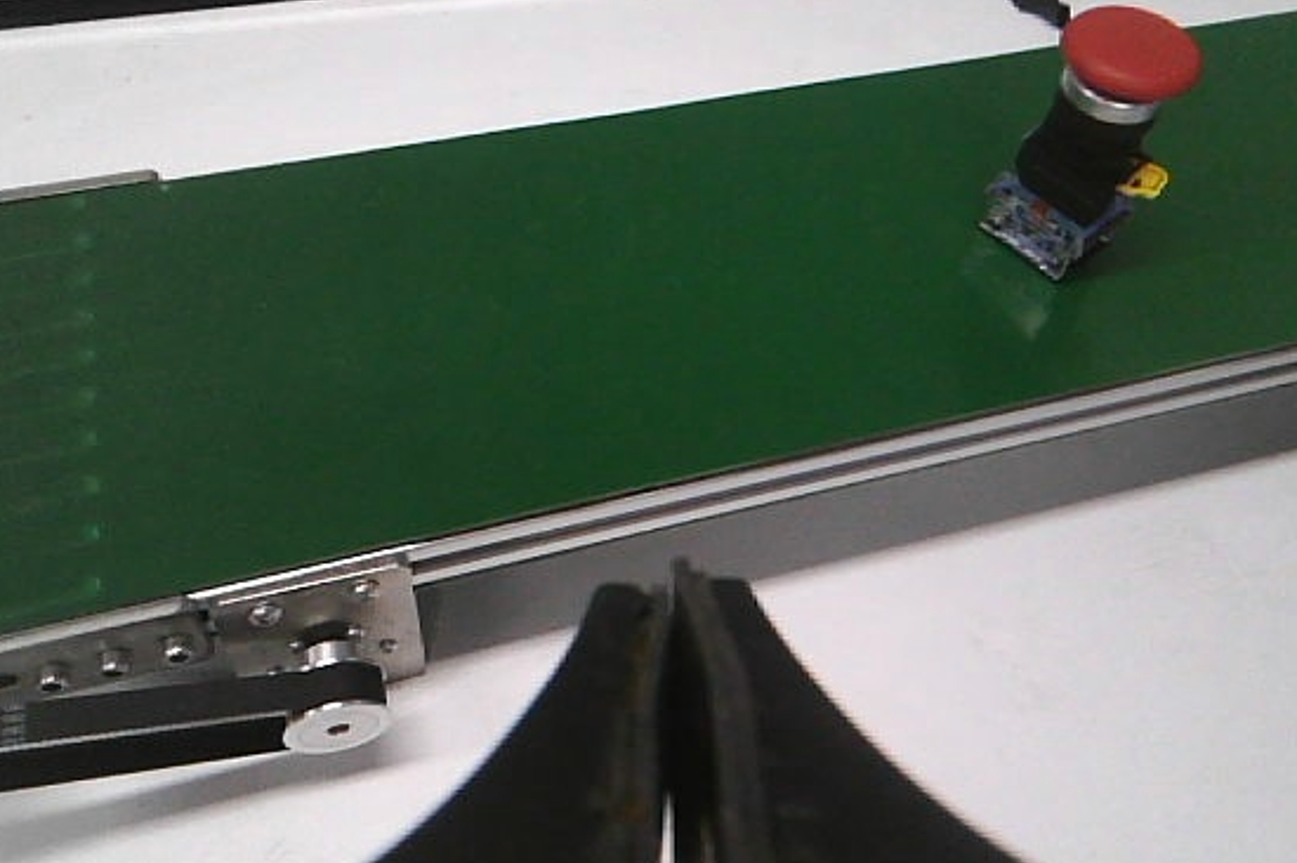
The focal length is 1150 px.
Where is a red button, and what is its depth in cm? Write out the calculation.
Pixel: (1130, 55)
Endpoints: (1062, 37), (1199, 71)
Apparent size = √((1199 − 1062)² + (71 − 37)²) = 141 px
Actual size ≈ 3.7 cm
Depth = focal length × actual size ÷ apparent size = 1150 × 3.7 ÷ 141 = 30.2 cm
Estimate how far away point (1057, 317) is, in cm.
35.6
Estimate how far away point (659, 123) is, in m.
0.399
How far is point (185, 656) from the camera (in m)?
0.288
